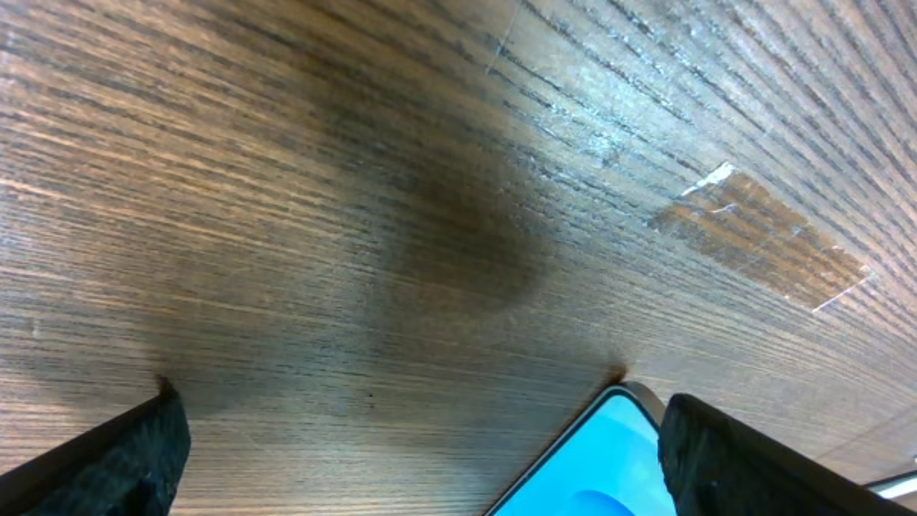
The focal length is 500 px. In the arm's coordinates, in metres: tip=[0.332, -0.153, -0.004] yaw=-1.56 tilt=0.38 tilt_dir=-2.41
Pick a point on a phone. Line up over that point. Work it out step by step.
Phone: pixel (597, 475)
Where the gripper would land: (408, 358)
Gap right in the image ≈ 0.050 m
Gap up in the image ≈ -0.053 m
Image right, in the arm's axes = (cos(yaw), sin(yaw)) = (cos(-1.56), sin(-1.56)) = (0.011, -1.000)
Image up, in the arm's axes = (-sin(yaw), cos(yaw)) = (1.000, 0.011)
Move = gap right · image right + gap up · image up = 0.050 · (0.011, -1.000) + (-0.053) · (1.000, 0.011) = (-0.052, -0.051) m
New position = tip + move = (0.332, -0.153) + (-0.052, -0.051) = (0.280, -0.204) m
Distance to move = √((-0.052)² + (-0.051)²) = 0.073 m
Lined up before the move (within 0.02 m)? 0.073 ≥ 0.02, so no
